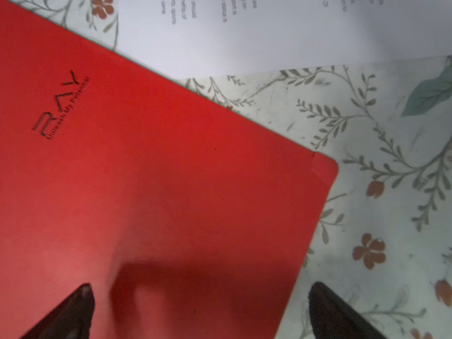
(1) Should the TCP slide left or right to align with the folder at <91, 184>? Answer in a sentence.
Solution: To line up with the folder at <91, 184>, the gripper must shift left.
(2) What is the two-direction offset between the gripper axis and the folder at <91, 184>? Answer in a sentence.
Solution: The alignment correction needed for the folder at <91, 184> in gripper coordinates is 6 cm left and 3 cm up.
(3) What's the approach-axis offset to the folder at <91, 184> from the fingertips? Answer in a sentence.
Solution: The along-axis distance from the fingertips to the folder at <91, 184> works out to 4 cm.
